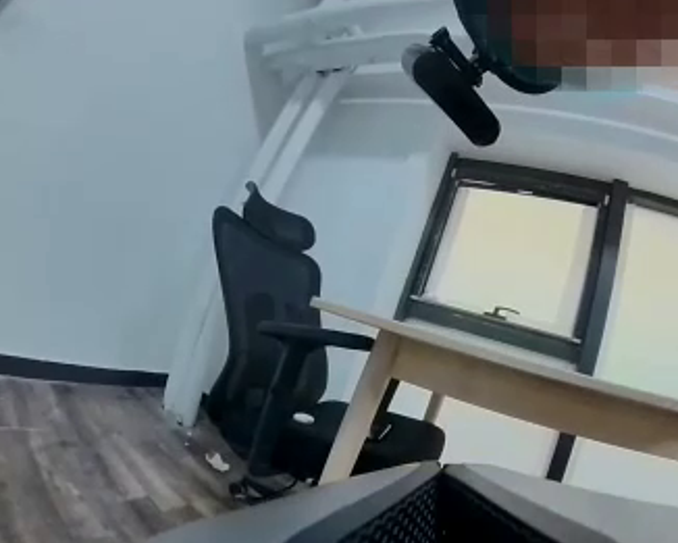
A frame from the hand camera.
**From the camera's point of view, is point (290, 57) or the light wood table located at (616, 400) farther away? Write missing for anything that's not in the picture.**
point (290, 57)

